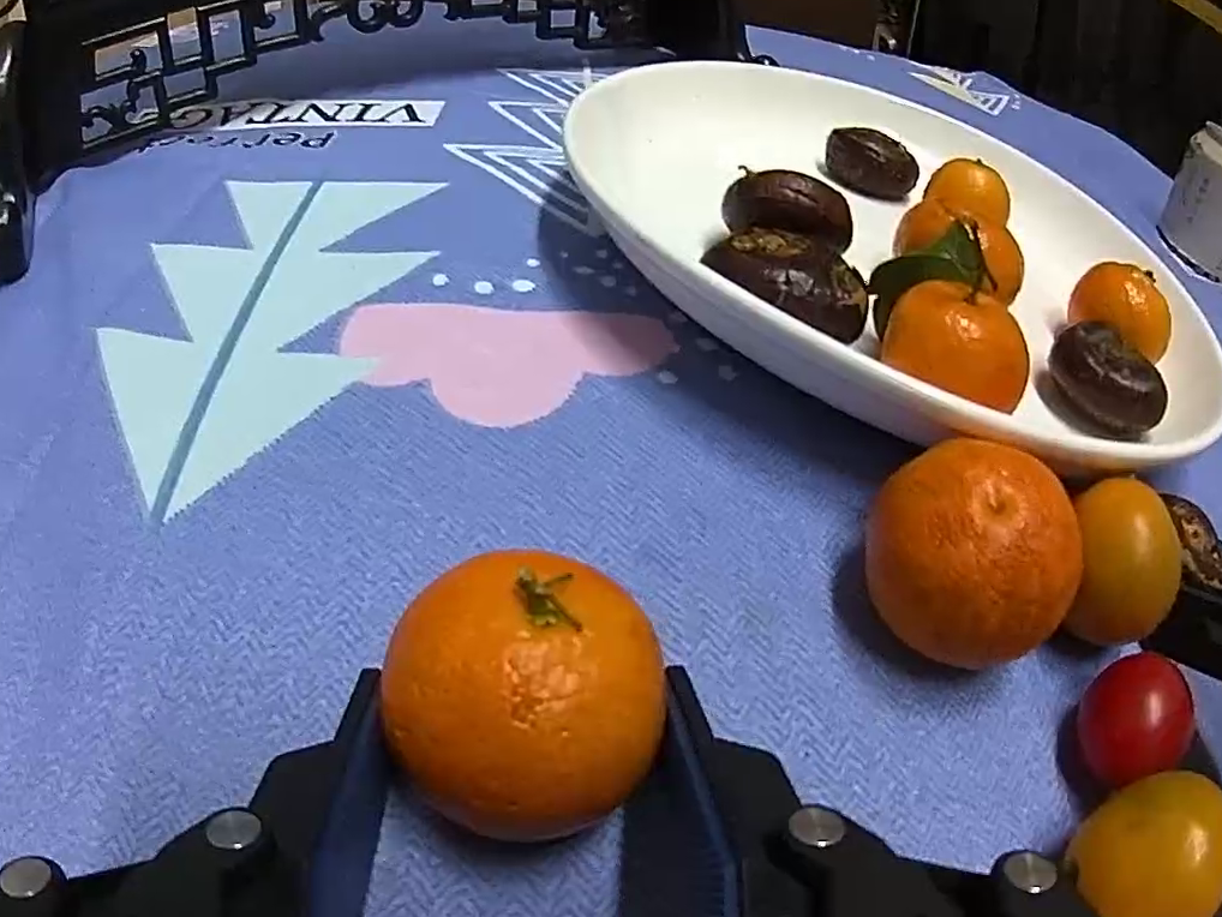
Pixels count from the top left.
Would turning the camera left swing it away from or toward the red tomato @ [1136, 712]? away from
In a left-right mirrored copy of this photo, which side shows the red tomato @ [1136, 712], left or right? left
